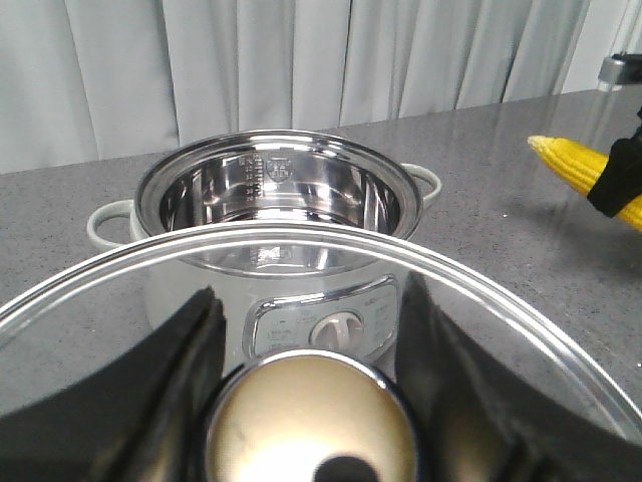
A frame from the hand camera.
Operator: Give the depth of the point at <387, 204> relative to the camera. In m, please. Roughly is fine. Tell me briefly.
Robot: The camera is separated from the point at <387, 204> by 0.44 m.
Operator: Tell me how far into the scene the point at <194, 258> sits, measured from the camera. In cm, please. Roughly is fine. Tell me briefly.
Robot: Seen from the camera, the point at <194, 258> lies at a depth of 20 cm.
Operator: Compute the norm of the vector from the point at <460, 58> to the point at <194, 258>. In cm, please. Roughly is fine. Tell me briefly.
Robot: The real-world distance between the point at <460, 58> and the point at <194, 258> is approximately 86 cm.
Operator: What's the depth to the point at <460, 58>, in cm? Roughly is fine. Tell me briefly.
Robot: Seen from the camera, the point at <460, 58> lies at a depth of 93 cm.
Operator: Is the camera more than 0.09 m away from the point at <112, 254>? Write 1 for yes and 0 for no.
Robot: 1
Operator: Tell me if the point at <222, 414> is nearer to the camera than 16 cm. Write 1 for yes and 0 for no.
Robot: 1
